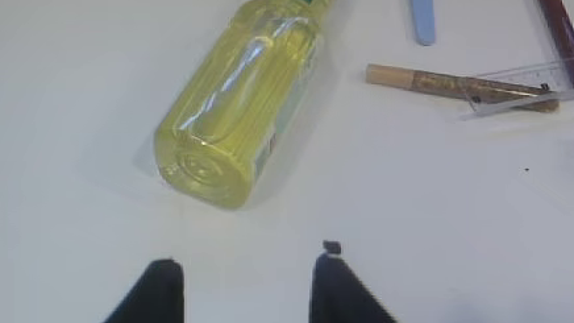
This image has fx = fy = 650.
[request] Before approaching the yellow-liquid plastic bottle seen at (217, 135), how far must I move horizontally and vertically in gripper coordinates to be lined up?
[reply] 0.5 in left, then 2.3 in down.
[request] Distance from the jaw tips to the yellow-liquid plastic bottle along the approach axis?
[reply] Around 9.2 in.
